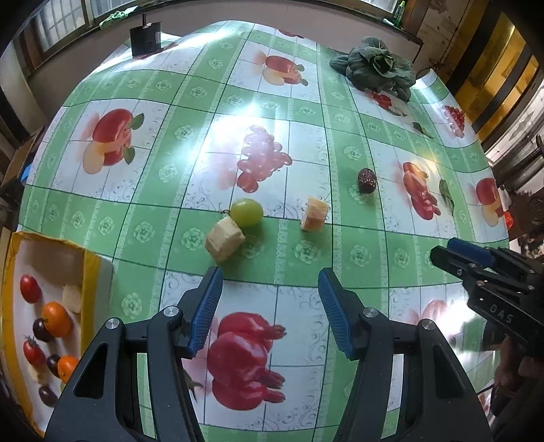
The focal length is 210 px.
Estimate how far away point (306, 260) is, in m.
0.17
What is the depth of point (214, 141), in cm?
21.7
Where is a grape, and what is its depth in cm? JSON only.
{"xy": [247, 213], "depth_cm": 16.6}
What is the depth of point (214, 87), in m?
0.24
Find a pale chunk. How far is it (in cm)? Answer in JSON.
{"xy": [224, 238], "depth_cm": 14.7}
